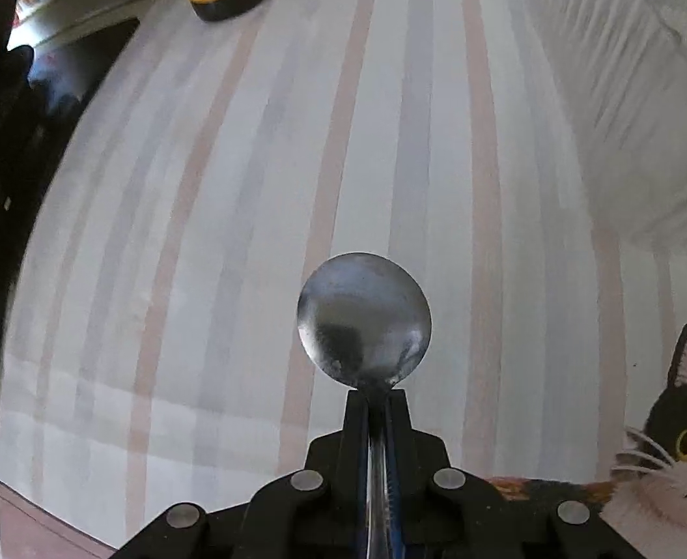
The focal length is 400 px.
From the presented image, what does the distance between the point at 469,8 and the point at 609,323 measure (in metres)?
0.233

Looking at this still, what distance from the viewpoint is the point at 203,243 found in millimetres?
194

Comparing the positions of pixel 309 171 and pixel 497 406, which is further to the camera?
pixel 309 171

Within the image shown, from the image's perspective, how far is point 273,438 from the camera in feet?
0.520

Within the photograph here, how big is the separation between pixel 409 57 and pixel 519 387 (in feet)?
0.649

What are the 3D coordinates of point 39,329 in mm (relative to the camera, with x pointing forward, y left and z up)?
(196, 192, -29)

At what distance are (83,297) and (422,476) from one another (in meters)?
0.209

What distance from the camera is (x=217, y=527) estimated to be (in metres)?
0.064

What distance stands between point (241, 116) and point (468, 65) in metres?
0.140

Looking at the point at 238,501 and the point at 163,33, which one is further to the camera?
the point at 163,33

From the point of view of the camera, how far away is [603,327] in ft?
0.499

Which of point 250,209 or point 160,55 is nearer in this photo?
point 250,209

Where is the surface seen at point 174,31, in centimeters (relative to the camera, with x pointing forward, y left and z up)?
(26.9, 14.6, 20.9)

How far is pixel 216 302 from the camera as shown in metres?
0.182

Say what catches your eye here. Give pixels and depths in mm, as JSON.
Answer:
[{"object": "round shiny metal spoon", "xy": [363, 318], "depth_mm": 118}, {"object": "striped cat-picture mat", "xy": [238, 218], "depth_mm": 195}]

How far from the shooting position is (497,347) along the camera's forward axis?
0.517 ft

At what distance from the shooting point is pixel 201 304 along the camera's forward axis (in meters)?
0.183

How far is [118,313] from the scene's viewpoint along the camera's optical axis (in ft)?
0.620
